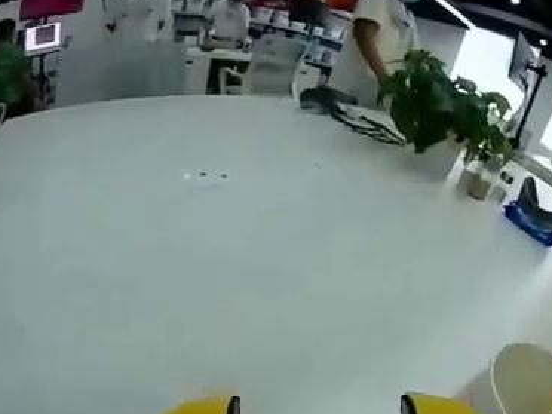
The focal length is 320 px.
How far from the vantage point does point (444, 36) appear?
4.87 m

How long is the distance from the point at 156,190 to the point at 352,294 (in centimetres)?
31.0

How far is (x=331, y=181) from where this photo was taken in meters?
0.57

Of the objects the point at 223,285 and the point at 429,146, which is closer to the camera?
the point at 223,285

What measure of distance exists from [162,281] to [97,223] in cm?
14.1

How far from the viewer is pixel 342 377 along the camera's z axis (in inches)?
9.23

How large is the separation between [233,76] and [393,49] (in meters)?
1.23

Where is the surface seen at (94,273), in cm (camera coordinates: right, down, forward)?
(-19.4, 6.2, 28.7)

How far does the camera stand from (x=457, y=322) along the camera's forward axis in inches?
12.11

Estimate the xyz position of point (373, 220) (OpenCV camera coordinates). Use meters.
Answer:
(0.152, 0.019, 0.479)

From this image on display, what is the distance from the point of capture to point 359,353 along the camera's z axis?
0.26 meters

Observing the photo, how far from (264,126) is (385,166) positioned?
0.32 metres

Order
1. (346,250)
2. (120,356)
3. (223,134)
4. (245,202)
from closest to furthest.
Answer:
(120,356), (346,250), (245,202), (223,134)

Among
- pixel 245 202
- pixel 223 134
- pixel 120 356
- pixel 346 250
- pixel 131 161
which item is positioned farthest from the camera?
pixel 223 134

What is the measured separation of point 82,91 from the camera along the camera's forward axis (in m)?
0.77

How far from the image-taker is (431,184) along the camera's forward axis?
68.9 centimetres

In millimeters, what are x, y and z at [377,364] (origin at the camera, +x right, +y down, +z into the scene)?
(91, 142, 249)

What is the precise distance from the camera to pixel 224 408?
9.0 centimetres

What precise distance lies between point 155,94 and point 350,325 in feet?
3.00

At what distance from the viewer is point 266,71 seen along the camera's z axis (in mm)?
2229

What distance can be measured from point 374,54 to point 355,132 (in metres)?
0.69

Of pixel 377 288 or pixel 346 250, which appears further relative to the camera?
pixel 346 250
